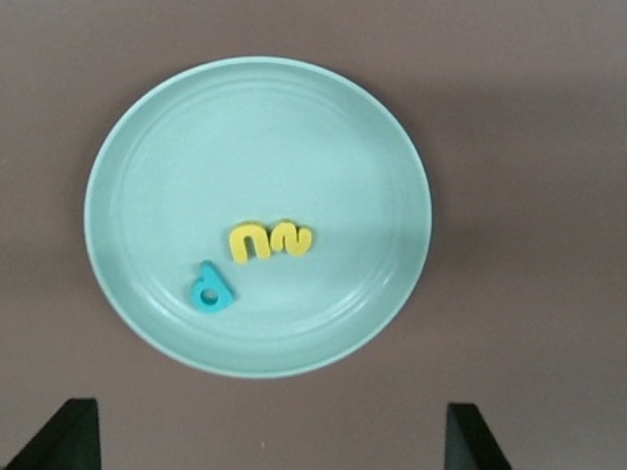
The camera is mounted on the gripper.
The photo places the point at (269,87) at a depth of 32.5 centimeters.
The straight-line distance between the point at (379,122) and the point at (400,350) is 16.7 centimeters.
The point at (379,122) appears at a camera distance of 32.6 centimeters.
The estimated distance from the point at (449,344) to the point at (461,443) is 28.8 centimeters.
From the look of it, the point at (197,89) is 31.8 centimeters from the camera.
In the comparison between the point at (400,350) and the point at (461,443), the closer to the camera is the point at (461,443).
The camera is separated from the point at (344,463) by 44.5 centimeters.
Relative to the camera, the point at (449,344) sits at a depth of 41.2 centimeters.
